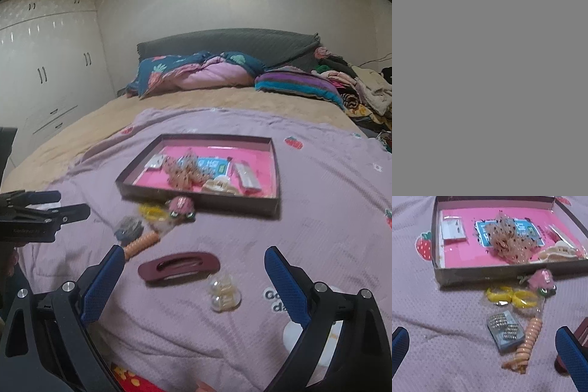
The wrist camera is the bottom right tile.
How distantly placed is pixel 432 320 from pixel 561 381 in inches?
7.09

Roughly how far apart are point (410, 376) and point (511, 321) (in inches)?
5.35

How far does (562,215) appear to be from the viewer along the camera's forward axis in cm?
39.4

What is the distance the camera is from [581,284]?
28.4cm

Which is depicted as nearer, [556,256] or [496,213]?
[556,256]

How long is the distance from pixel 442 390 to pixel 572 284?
250 mm

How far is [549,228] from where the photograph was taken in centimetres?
36.9

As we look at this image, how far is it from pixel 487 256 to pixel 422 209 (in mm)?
200

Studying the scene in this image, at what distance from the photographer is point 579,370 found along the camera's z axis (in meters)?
0.08

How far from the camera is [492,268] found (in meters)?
0.24

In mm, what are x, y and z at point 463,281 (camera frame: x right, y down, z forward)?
(-37, -17, 249)

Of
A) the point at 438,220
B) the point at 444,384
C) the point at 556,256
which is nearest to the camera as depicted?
the point at 444,384

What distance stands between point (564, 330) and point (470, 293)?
0.16 m

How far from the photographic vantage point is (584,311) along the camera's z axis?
25.5 centimetres

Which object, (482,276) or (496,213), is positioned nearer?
(482,276)

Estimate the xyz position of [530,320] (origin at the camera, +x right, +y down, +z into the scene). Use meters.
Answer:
(0.054, 0.036, 0.238)

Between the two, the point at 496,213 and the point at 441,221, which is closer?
the point at 441,221

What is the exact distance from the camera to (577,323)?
242mm

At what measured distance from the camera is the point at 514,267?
0.24 meters

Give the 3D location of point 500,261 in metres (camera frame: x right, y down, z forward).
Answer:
(0.018, -0.053, 0.292)

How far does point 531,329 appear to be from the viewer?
22.1 cm

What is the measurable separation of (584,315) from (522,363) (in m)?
0.13

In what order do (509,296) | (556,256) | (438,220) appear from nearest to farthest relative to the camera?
(509,296) < (556,256) < (438,220)
